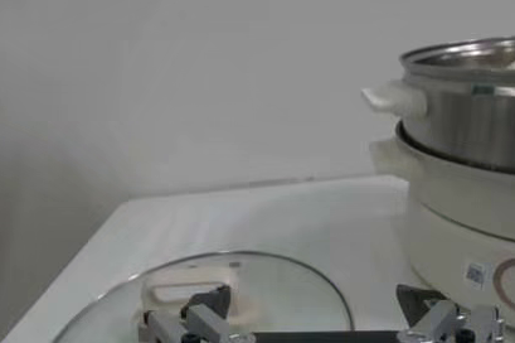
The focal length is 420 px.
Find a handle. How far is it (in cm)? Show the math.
Pixel: (397, 98)
Edge pixels: (364, 98), (426, 98)
Apparent size = 426 − 364 = 62 px
Actual size ≈ 5.5 cm
Distance = focal length × actual size ÷ apparent size = 420 × 5.5 ÷ 62 = 37.3 cm
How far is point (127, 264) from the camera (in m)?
0.520
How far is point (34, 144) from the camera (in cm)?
67.6
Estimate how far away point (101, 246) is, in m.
0.569
